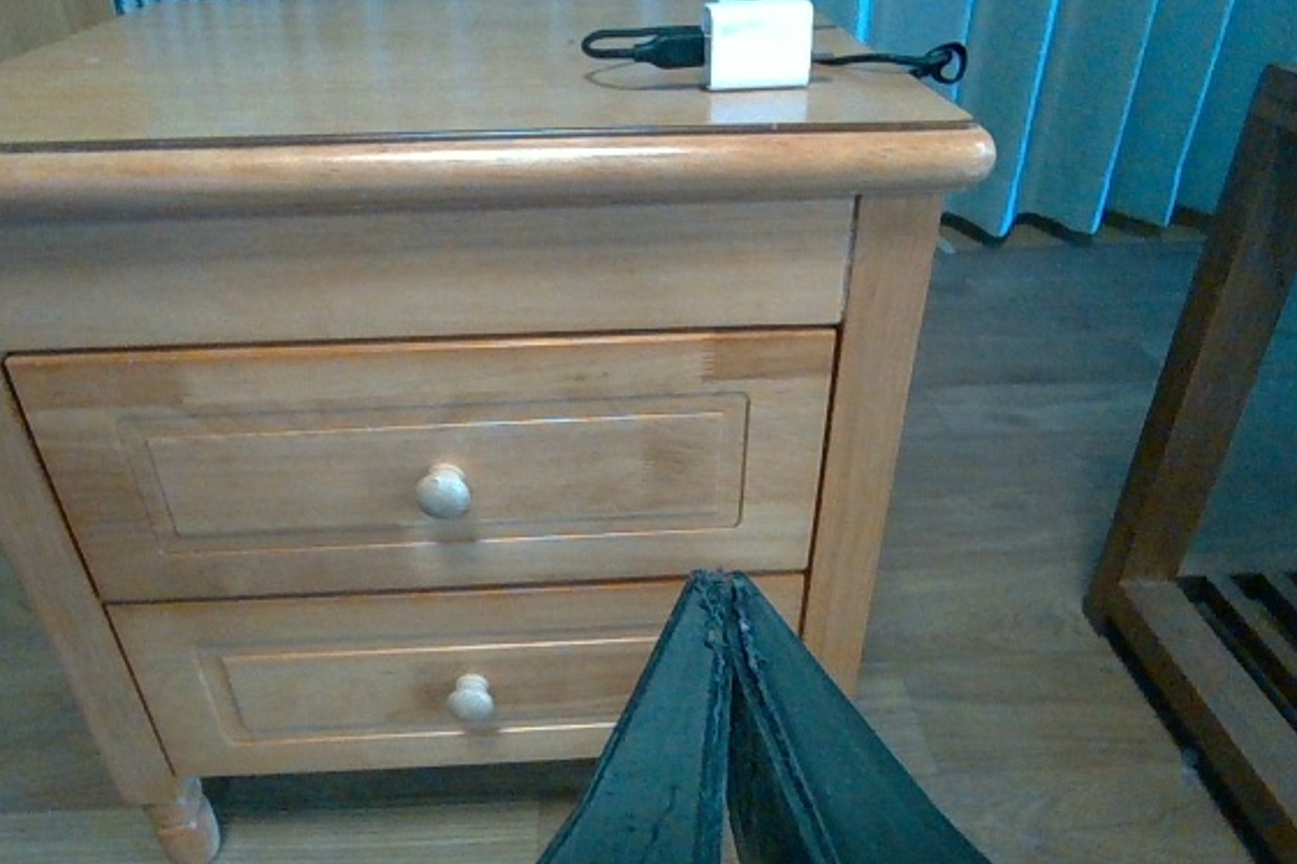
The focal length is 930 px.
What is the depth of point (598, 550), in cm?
48.2
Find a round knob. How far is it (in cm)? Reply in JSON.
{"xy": [445, 496], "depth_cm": 43.3}
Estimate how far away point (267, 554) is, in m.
0.470
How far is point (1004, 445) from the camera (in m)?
1.034
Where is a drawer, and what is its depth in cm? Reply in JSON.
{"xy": [225, 473], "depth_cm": 44.2}
